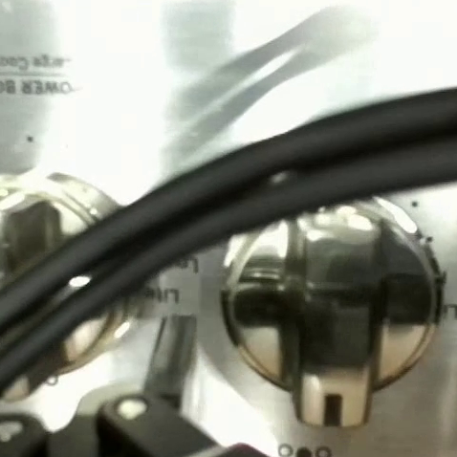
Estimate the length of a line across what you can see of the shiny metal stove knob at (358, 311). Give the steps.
Physical span ≈ 4.8 cm
Opposite edges: (239, 350), (443, 284)
Span in pixels = √((443 - 239)² + (350 - 284)²) = 214 px
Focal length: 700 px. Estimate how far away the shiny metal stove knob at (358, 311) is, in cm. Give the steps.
Distance = focal length × physical span / span in pixels = 700 × 4.8 / 214 = 15.7 cm
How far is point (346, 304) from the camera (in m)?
0.143
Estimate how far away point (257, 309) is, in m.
0.157
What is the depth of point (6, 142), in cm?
17.1
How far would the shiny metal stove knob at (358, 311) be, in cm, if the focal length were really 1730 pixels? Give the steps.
Distance = focal length × physical span / span in pixels = 1730 × 4.8 / 214 = 38.8 cm
